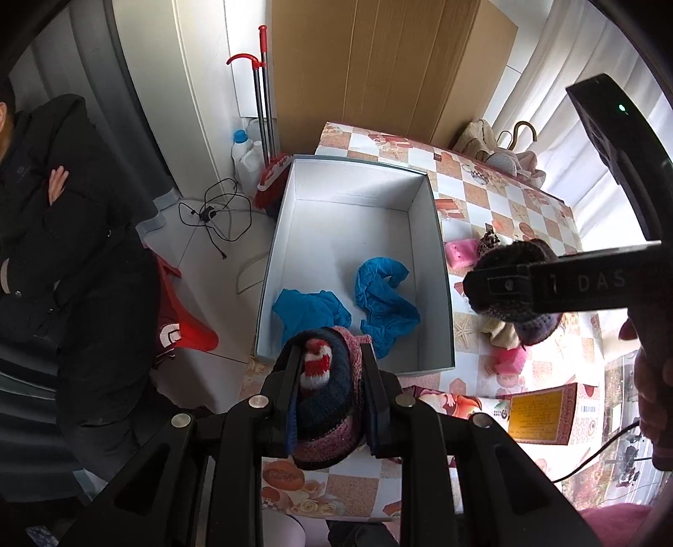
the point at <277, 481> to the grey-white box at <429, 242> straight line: 36.8cm
